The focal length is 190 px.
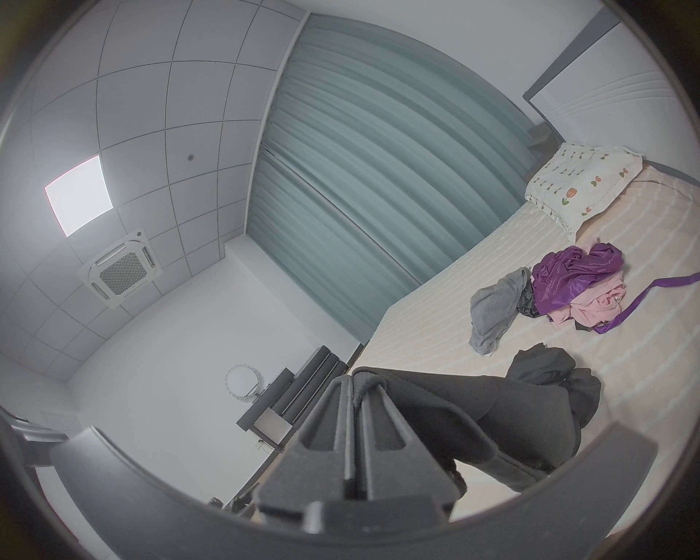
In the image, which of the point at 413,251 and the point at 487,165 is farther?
the point at 413,251

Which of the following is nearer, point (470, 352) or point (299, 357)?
point (470, 352)

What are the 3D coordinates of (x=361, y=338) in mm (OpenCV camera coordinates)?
(202, 958, 3056)

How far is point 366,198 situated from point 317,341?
2.211 meters

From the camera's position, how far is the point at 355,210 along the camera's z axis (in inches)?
73.17

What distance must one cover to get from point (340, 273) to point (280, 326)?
1442 millimetres

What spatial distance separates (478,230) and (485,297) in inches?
45.13

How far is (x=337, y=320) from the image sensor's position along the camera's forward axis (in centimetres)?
312.5

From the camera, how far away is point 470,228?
54.93 inches

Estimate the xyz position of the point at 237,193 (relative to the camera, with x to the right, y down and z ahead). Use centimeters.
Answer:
(-160.0, -123.8, 230.6)

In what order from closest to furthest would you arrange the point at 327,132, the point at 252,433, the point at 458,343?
the point at 458,343, the point at 327,132, the point at 252,433

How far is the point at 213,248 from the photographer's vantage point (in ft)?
8.899

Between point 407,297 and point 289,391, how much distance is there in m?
1.971

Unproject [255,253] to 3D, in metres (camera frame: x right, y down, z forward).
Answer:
(-1.616, -0.462, 3.044)

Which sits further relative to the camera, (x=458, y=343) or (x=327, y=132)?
(x=327, y=132)

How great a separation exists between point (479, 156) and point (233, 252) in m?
3.441

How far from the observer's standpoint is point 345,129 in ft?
4.723

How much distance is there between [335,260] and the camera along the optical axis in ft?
7.834

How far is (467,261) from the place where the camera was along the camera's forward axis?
1113mm

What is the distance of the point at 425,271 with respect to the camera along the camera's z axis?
1826 mm

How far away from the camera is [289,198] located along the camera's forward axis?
2.204 metres

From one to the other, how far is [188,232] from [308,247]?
169.9cm

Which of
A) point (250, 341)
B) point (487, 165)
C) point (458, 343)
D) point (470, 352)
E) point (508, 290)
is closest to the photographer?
point (508, 290)
